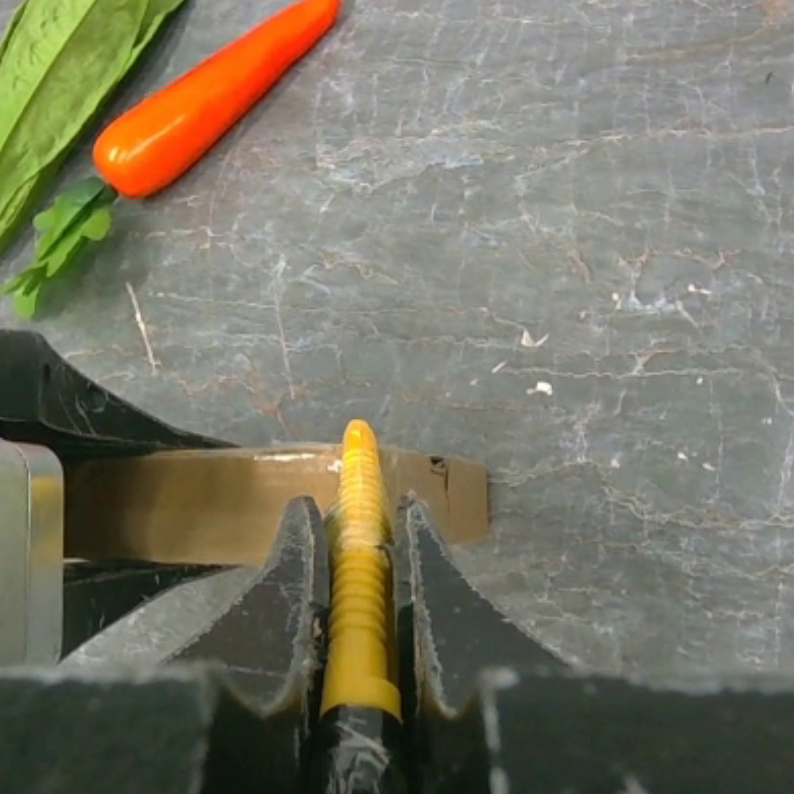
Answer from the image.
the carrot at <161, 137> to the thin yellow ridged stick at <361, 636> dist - 0.41 m
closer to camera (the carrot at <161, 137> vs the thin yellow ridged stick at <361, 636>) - The thin yellow ridged stick
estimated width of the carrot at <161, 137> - 0.04 m
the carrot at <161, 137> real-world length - 0.16 m
